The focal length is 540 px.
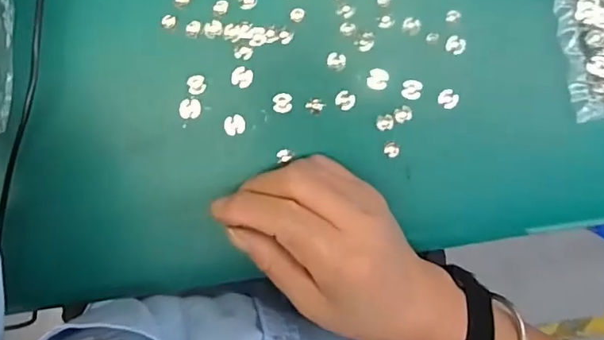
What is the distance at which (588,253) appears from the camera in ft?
4.390

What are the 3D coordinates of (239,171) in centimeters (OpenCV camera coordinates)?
(-3.9, 0.0, 32.6)

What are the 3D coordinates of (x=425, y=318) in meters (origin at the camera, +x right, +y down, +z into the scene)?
(0.065, 0.077, 0.302)

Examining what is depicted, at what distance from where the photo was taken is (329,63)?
318 mm

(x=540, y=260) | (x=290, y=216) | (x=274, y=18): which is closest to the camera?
(x=290, y=216)

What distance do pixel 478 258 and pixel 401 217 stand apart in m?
1.192

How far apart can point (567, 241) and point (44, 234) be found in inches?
52.16

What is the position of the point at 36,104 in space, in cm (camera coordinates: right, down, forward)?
(-15.7, -3.9, 30.8)

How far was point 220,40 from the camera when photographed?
312mm

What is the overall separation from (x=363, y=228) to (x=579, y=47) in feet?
0.569

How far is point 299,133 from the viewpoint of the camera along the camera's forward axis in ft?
1.066

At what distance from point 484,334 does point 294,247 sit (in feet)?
0.470

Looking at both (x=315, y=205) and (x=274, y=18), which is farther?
(x=274, y=18)

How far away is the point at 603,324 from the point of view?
1.173m

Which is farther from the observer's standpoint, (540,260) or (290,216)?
(540,260)

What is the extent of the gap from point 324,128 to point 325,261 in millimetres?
95

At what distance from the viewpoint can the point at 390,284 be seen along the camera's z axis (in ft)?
0.910

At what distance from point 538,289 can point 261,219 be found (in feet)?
4.316

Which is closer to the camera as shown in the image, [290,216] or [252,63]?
[290,216]

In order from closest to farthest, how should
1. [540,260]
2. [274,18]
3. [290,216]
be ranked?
[290,216]
[274,18]
[540,260]

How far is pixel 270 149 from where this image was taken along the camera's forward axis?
32.6cm

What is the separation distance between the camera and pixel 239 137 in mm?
323

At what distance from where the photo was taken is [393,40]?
0.317m
